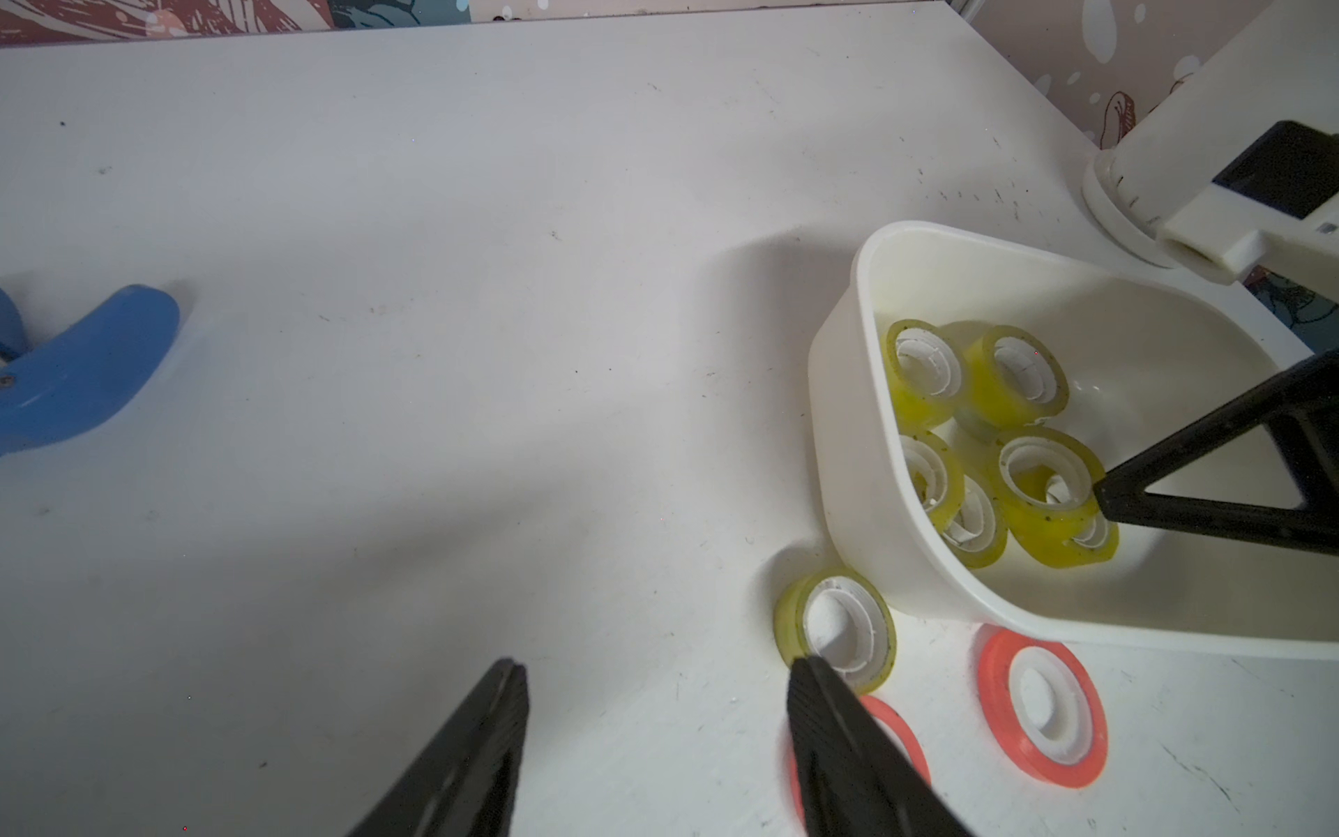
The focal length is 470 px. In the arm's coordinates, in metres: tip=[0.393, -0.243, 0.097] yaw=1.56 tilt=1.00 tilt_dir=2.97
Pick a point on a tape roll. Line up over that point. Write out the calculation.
Tape roll: pixel (1053, 730)
Where the gripper would land: (603, 680)
Gap right in the image ≈ 0.190 m
Gap up in the image ≈ -0.017 m
Image right, in the arm's axes = (cos(yaw), sin(yaw)) = (cos(1.56), sin(1.56)) = (0.011, 1.000)
Image up, in the arm's axes = (-sin(yaw), cos(yaw)) = (-1.000, 0.011)
Move = gap right × image right + gap up × image up = 0.190 × (0.011, 1.000) + (-0.017) × (-1.000, 0.011) = (0.019, 0.190) m
New position = tip + move = (0.393, -0.243) + (0.019, 0.190) = (0.412, -0.053) m
Distance to move = √(0.019² + 0.190²) = 0.191 m
Lined up before the move (within 0.02 m)? 0.191 ≥ 0.02, so no
